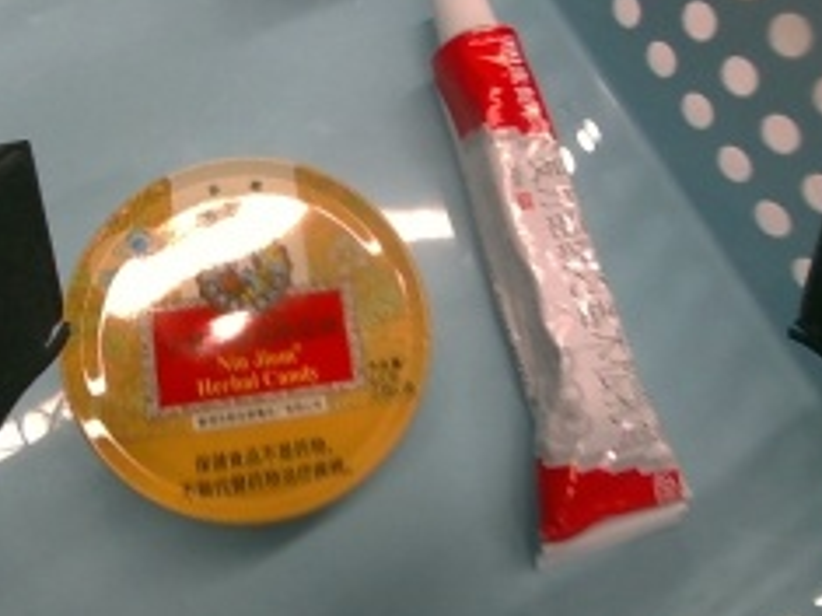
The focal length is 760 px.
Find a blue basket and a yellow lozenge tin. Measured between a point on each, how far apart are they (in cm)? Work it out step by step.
Blue basket: at (757, 47), depth ≈ 15.2 cm
Yellow lozenge tin: at (243, 341), depth ≈ 14.3 cm
Offset across the image ≈ 11.7 cm
Depth offset = 15.2 - 14.3 = 0.9 cm
Total distance = √(offset across the image² + depth offset²) = √(11.7² + 0.9²) = 11.7 cm
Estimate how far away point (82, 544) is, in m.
0.151
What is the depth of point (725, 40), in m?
0.158
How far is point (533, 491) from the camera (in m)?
0.165
